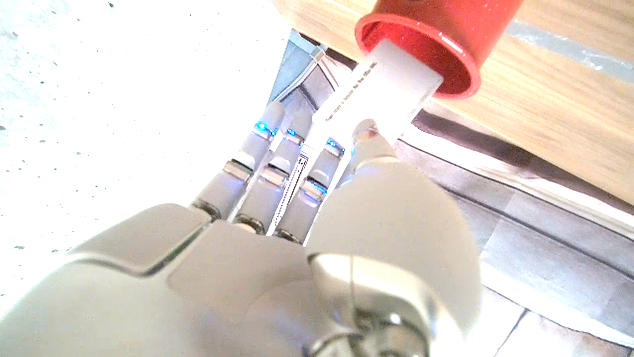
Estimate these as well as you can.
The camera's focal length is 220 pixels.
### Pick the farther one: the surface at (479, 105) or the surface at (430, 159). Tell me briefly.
The more distant is the surface at (430, 159).

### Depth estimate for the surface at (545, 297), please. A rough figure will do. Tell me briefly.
Approximately 38 cm.

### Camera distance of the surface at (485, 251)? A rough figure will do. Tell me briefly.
I'd estimate 40 cm.

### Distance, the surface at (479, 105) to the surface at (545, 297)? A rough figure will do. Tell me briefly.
Close to 32 cm.

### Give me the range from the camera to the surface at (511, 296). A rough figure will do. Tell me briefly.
Roughly 39 cm.

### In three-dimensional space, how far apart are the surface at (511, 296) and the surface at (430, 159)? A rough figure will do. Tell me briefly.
~26 cm

